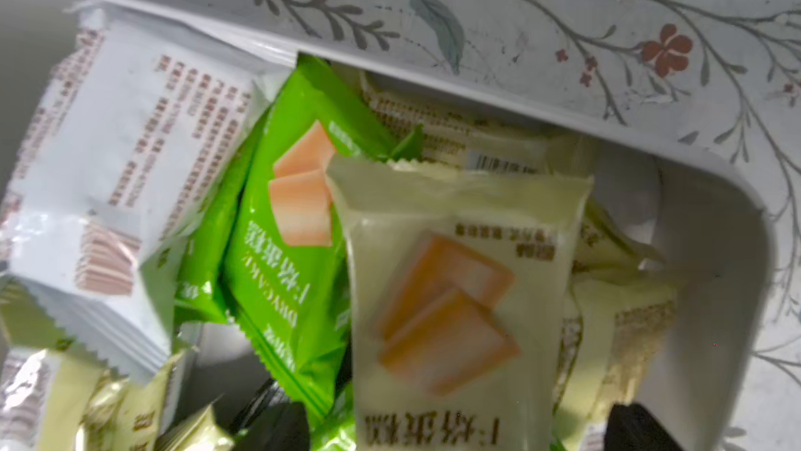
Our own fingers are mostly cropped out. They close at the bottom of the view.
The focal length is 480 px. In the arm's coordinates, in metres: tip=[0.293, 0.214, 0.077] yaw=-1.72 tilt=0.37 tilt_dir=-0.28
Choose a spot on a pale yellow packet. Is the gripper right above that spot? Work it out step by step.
Pale yellow packet: at (456, 328)
Spot straight below the gripper: (463, 420)
Gap right in the picture ≈ -0.002 m
Gap up in the picture ≈ 0.018 m
Picture right, in the arm's axes = (cos(yaw), sin(yaw)) = (cos(-1.72), sin(-1.72)) = (-0.149, -0.989)
Picture up, in the arm's axes = (-sin(yaw), cos(yaw)) = (0.989, -0.149)
Move = gap right × picture right + gap up × picture up = -0.002 × (-0.149, -0.989) + 0.018 × (0.989, -0.149) = (0.018, -0.001) m
Goal = tip + move = (0.293, 0.214) + (0.018, -0.001) = (0.311, 0.213) m
Length of the move = √(0.018² + (-0.001)²) = 0.018 m
Lined up (within 0.02 m)? 0.018 < 0.02, so yes
